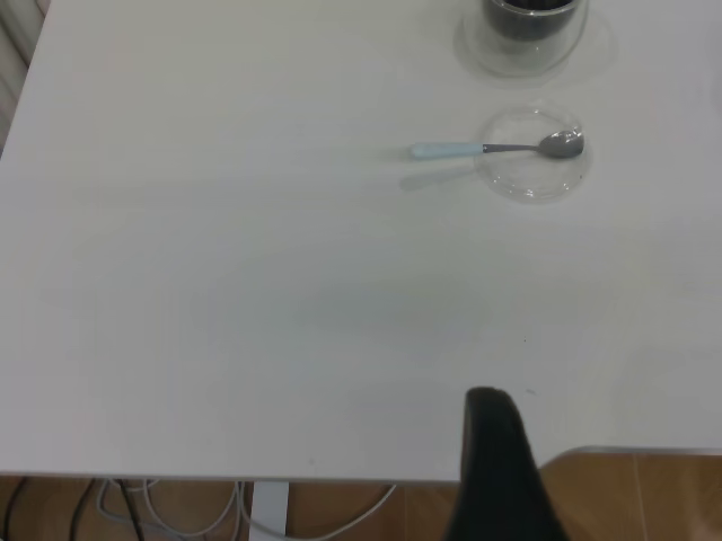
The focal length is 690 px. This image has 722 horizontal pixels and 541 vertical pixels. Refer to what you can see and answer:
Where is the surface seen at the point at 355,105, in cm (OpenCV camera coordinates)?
(-1.1, -14.6, 58.3)

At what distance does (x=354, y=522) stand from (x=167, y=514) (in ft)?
1.056

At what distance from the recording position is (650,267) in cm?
51.0

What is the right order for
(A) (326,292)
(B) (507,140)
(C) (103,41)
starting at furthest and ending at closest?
(C) (103,41)
(B) (507,140)
(A) (326,292)

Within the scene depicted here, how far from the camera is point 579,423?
463 mm

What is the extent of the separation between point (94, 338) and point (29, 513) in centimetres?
89.2

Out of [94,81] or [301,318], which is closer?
[301,318]

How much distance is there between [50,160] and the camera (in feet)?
1.860

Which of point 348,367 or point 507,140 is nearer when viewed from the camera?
point 348,367

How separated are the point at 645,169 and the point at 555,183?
0.072 m

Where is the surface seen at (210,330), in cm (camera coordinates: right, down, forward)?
(-11.4, 3.8, 50.0)

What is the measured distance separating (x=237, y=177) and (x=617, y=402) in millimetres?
330

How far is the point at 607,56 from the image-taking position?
1.954 ft

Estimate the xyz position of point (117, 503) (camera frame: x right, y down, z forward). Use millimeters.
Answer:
(-436, 392, 1213)

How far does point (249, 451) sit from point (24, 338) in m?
0.188

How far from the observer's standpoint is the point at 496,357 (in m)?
0.484

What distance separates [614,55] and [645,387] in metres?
0.293

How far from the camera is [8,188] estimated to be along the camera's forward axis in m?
0.556

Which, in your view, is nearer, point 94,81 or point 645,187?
point 645,187

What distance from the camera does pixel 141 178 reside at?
1.828 feet

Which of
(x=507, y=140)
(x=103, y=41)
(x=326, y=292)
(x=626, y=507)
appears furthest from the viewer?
(x=626, y=507)

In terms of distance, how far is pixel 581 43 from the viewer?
60.3 cm

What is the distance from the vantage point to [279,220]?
1.765ft
